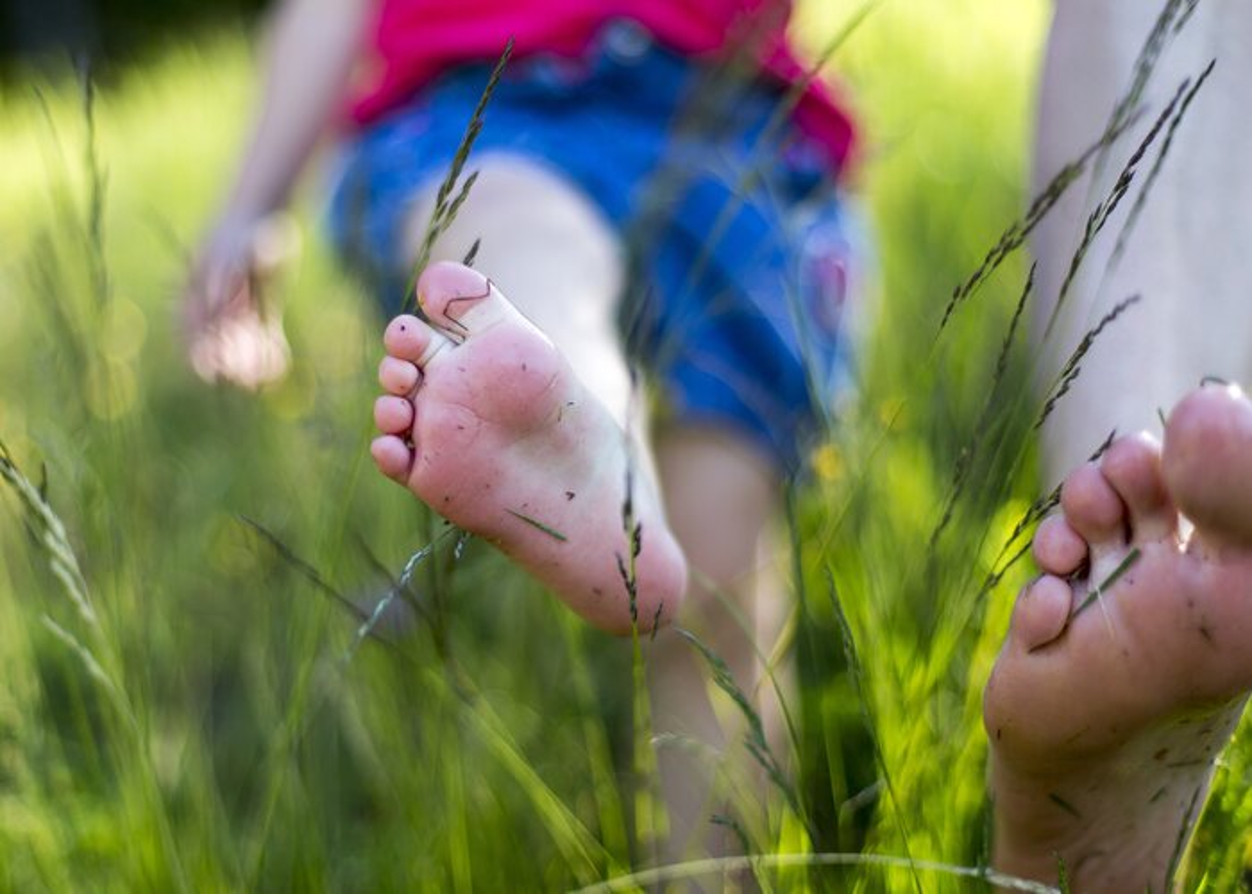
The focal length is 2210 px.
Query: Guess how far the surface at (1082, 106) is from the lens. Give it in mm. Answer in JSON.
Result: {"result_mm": 1039}
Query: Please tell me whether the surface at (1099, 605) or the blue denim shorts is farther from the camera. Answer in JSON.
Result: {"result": "blue denim shorts"}
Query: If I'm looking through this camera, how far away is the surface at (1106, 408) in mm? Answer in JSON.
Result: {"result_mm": 998}
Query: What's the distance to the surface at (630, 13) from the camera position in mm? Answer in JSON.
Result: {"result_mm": 1344}
